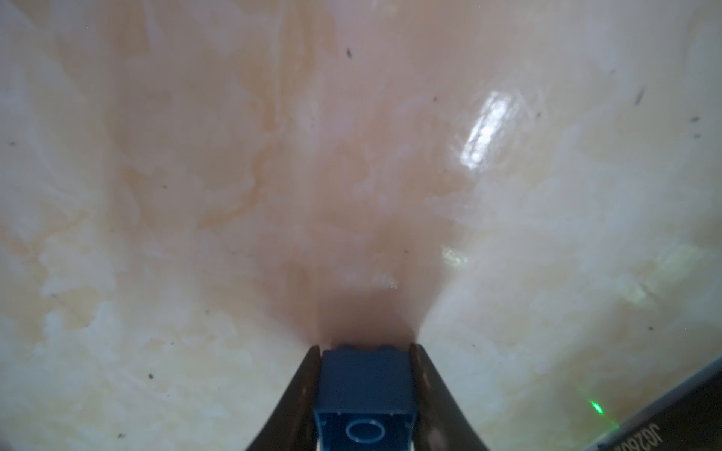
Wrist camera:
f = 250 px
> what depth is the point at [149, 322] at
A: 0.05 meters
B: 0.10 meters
B
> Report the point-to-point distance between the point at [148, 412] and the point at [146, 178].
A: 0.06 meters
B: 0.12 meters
B
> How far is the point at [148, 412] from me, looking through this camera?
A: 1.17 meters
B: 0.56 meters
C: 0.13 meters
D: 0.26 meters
C
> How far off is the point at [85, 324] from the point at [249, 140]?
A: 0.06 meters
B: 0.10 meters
B
